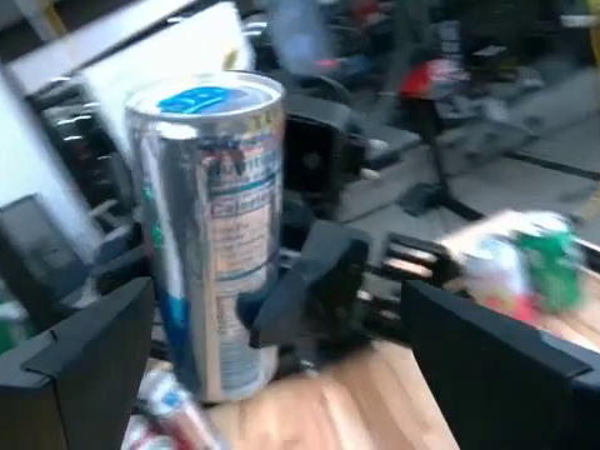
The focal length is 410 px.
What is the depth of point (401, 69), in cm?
266.0
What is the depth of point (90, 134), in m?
3.366
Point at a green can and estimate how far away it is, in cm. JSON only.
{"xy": [548, 244], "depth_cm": 48.2}
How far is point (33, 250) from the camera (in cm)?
297.2
